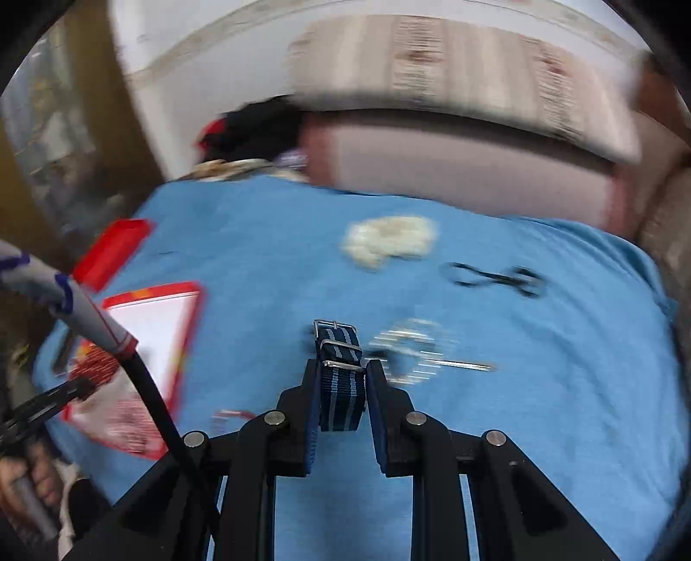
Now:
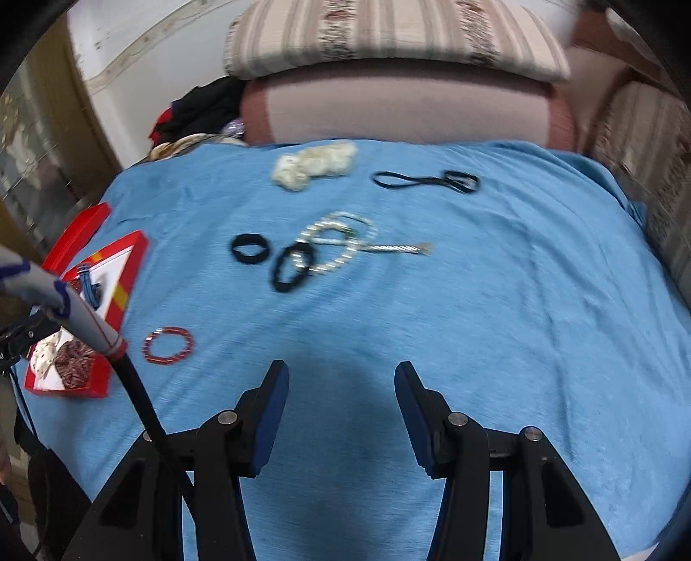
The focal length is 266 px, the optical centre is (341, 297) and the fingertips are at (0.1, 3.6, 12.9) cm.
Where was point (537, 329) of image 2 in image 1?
[563, 448]
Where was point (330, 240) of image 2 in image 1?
[409, 350]
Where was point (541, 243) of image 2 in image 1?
[585, 365]
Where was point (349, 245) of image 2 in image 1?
[425, 358]
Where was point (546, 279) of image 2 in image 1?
[581, 403]
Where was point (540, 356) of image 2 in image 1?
[559, 471]
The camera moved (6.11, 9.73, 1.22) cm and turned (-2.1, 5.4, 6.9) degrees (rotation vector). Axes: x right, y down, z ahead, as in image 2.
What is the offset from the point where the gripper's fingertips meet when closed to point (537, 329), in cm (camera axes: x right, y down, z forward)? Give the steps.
In image 1: (563, 448)
Lens distortion: too large to triangulate
Depth by eye ~ 18.3 cm
Right of the camera ~ 17.0 cm
Down from the camera ~ 2.7 cm
From the fingertips = (right, down, depth) - fingertips = (17.0, 2.7, 18.3) - (0.1, 3.6, 12.9) = (16.9, -0.9, 5.4) cm
Between the fingers? no
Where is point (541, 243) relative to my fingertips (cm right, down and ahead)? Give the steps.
In image 1: (585, 365)
Lens distortion: too large to triangulate
Depth by eye ~ 22.5 cm
Right of the camera ~ 22.0 cm
Down from the camera ~ -5.9 cm
From the fingertips = (right, down, depth) - fingertips = (22.0, -5.9, 22.5) - (0.1, 3.6, 12.9) = (21.9, -9.5, 9.6) cm
Between the fingers? no
